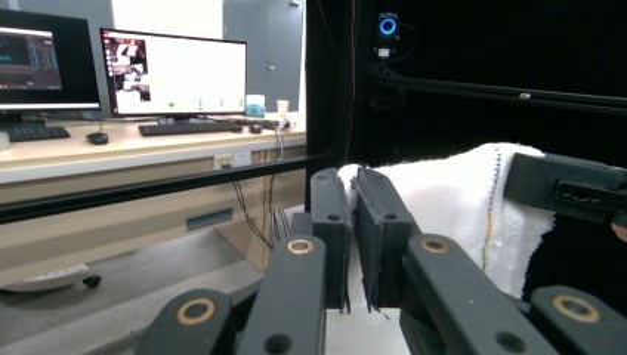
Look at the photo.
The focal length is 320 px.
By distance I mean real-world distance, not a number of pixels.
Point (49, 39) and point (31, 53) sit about 0.08 m from each other.
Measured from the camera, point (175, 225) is 1.36 m away.
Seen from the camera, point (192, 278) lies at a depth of 1.63 m.
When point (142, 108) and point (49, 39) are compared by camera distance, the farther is point (142, 108).
